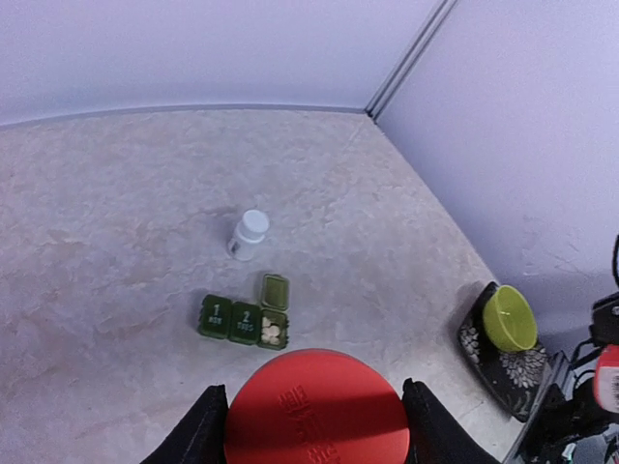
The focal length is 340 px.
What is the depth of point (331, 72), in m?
0.66
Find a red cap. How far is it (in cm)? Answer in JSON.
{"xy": [314, 406], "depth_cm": 8.3}
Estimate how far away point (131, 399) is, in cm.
24.6
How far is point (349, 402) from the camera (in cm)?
8.3
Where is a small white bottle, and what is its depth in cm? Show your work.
Position in the image: (250, 231)
Opposite edges: (236, 227), (260, 242)
Size in pixels = sqrt((260 - 236)^2 + (242 - 227)^2) = 28 px
True size ≈ 3.0 cm
Distance = focal length * true size / size in pixels = 340 * 3.0 / 28 = 36.4 cm
